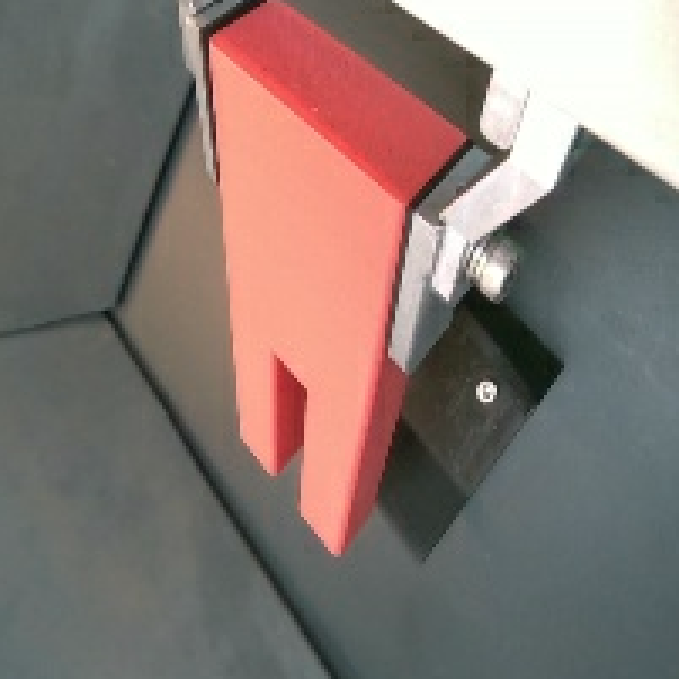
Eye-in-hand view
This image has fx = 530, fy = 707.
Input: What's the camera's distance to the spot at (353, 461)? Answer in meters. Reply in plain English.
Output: The spot at (353, 461) lies at roughly 0.18 m from the camera.
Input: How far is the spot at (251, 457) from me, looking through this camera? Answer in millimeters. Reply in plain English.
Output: Measured from the camera, the spot at (251, 457) is 401 mm away.
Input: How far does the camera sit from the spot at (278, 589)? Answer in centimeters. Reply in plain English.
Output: The range from the camera to the spot at (278, 589) is 40 cm.
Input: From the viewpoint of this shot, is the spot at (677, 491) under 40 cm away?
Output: yes
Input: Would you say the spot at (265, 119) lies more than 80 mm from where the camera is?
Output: yes
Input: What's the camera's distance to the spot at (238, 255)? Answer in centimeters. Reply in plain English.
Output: Along the camera's viewing axis, the spot at (238, 255) is 16 cm out.
